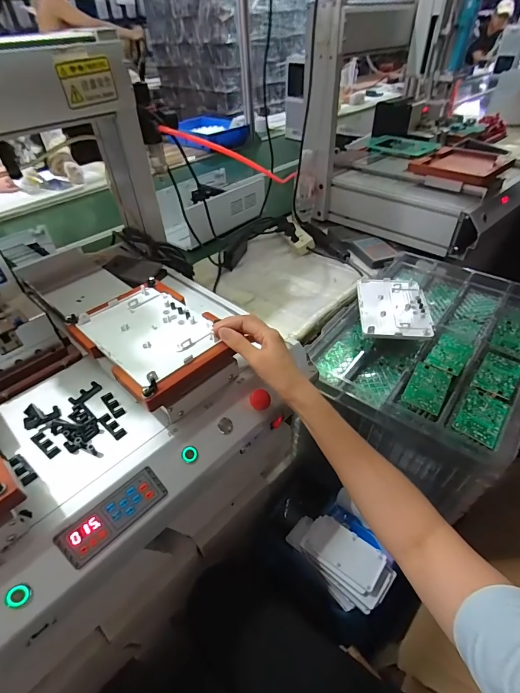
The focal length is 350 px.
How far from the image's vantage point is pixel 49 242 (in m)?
1.025

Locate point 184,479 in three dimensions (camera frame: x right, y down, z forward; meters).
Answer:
(-0.094, 0.168, 0.423)

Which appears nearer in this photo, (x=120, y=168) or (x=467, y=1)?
(x=120, y=168)

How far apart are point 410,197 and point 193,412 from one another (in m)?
0.876

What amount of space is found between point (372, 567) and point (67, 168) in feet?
5.838

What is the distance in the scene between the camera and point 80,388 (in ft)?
1.618

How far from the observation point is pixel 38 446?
0.423m

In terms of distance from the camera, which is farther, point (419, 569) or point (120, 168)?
point (120, 168)

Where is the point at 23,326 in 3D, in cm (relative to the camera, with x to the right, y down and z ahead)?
(-32.8, -2.6, 49.2)

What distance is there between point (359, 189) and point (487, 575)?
1.007 m

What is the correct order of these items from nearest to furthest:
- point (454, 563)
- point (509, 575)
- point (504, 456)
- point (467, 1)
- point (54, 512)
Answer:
point (454, 563) < point (54, 512) < point (504, 456) < point (509, 575) < point (467, 1)

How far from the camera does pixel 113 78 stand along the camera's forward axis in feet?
1.850

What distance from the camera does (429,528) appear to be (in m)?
0.361

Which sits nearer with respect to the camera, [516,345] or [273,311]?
[516,345]

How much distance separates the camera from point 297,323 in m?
0.821

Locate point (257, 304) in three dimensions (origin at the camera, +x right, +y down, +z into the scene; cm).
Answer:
(-0.7, -10.0, 87.4)

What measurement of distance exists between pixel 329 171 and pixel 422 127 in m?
0.335

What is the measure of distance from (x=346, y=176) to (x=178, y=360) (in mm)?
894

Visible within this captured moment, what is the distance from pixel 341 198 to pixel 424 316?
582 mm

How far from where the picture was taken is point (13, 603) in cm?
31.7

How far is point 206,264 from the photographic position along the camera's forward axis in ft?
3.525

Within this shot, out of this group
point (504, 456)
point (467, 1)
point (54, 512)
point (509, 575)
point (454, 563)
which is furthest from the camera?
point (467, 1)

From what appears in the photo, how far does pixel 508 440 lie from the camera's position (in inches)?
19.65
